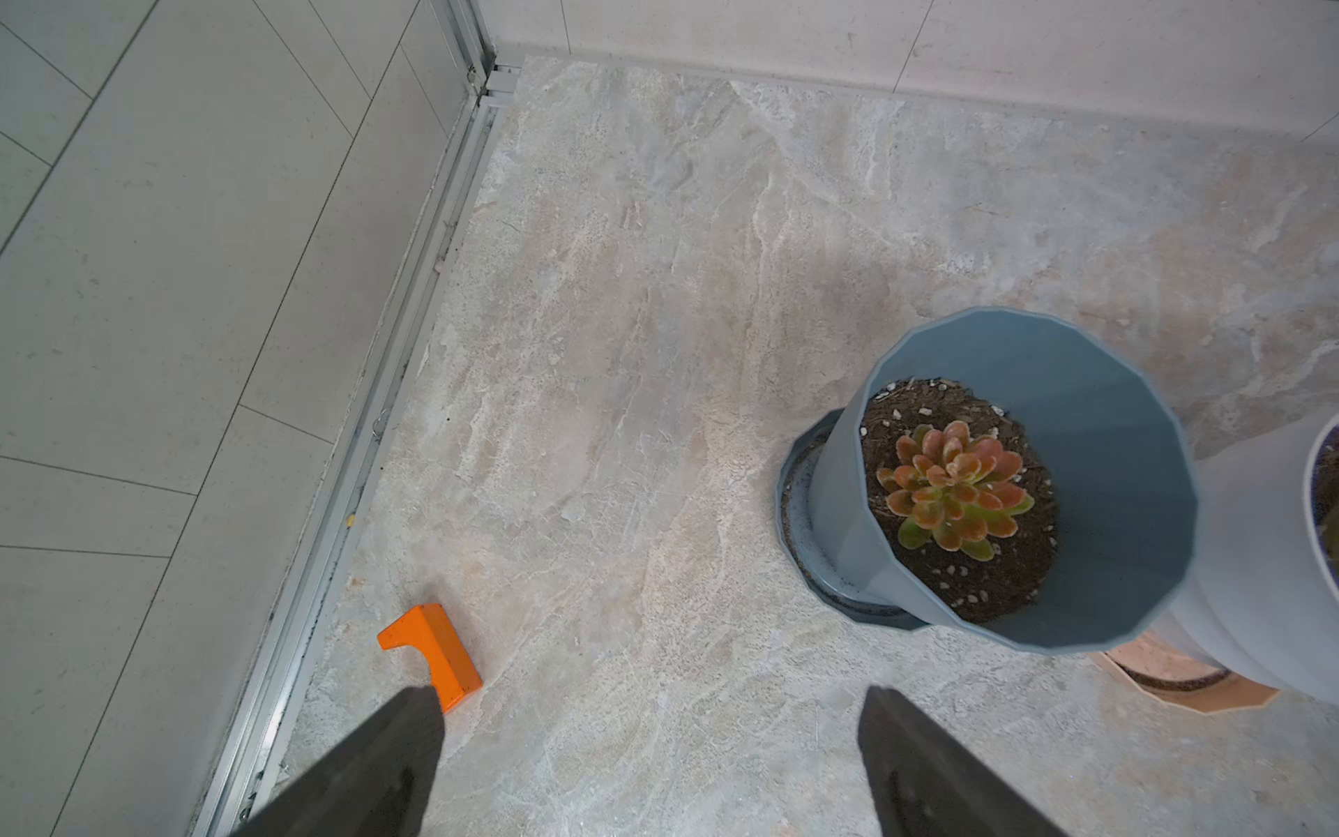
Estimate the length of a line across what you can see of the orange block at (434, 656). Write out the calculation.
True size: about 5.9 cm
Edges: (402, 615), (466, 697)
Size in pixels = sqrt((466 - 402)^2 + (697 - 615)^2) = 104 px
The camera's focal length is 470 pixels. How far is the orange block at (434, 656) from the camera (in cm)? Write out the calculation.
Depth = focal length * true size / size in pixels = 470 * 5.9 / 104 = 26.7 cm
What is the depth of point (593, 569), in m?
0.31
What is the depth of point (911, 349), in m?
0.23
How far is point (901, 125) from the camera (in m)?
0.40
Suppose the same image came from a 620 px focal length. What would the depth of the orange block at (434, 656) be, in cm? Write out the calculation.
Depth = focal length * true size / size in pixels = 620 * 5.9 / 104 = 35.2 cm
